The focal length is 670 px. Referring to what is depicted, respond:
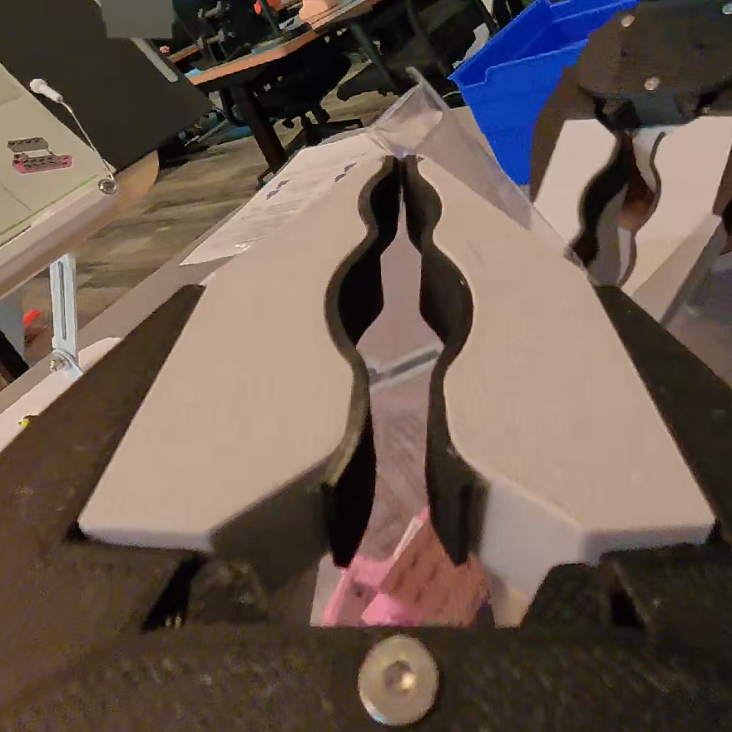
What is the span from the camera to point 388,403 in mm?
157

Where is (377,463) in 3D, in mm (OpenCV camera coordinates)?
(4, 20, 162)

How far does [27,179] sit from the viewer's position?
417 mm

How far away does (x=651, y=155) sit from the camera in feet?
0.733

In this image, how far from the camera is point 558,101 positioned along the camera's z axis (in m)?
0.259

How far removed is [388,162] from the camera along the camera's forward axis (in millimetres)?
122

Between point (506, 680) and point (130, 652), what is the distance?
0.095 feet

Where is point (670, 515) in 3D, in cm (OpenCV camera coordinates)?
(3.1, 1.4, 6.9)

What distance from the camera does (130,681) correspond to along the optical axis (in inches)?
2.26

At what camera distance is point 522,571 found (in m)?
0.077

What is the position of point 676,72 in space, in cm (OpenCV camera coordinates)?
(11.7, -10.9, 22.6)

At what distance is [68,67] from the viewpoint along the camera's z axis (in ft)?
1.500

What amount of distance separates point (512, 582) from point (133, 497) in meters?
0.042

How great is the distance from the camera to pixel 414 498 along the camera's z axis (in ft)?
0.567

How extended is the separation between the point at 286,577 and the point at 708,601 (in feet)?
0.136
